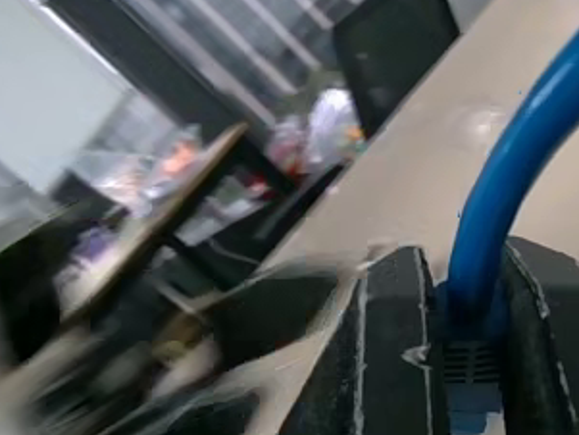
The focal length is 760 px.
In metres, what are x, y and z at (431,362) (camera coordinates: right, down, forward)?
(0.013, 0.013, 0.069)

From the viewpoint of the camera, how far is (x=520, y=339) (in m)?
0.073

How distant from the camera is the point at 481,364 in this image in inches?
3.32

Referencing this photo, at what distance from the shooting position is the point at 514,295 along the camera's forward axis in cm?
7.9

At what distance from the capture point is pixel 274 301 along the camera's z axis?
258mm

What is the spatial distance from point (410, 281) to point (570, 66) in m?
0.029

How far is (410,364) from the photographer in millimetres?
68

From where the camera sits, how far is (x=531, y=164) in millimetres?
68

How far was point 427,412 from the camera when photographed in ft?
0.207

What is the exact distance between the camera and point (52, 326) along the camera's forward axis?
0.798 feet

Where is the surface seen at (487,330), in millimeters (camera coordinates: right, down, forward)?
(22, 12, 82)

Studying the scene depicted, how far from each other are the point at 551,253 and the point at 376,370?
28mm

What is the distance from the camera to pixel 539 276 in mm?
78

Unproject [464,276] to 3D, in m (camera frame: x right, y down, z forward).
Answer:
(0.019, 0.006, 0.079)
